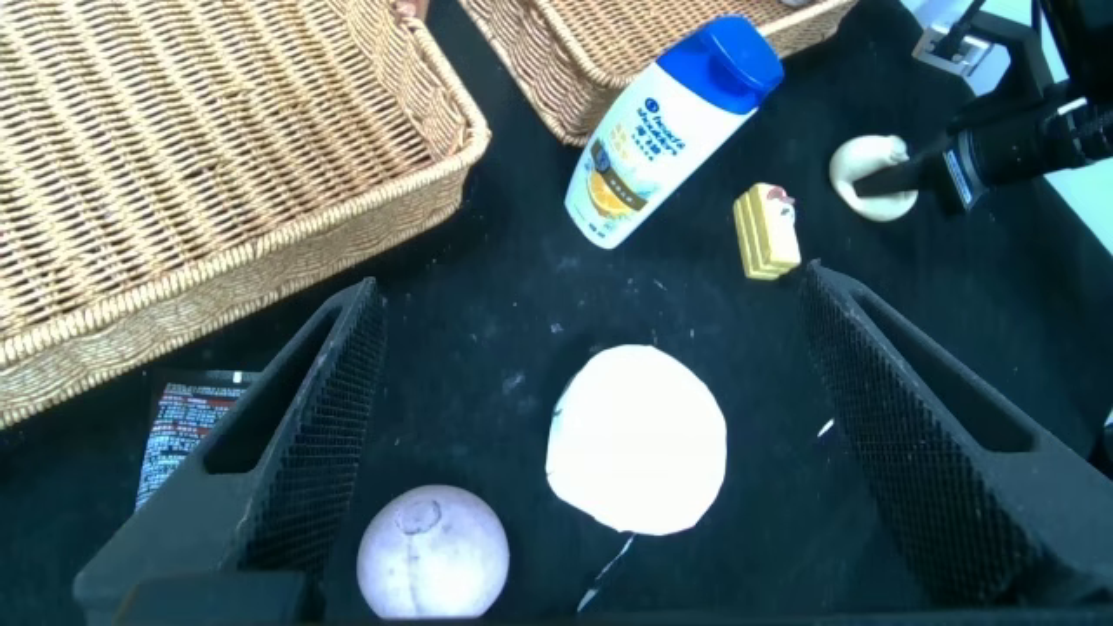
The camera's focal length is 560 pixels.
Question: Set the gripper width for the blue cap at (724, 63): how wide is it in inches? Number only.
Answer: 2

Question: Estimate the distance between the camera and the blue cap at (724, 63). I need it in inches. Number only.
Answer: 10

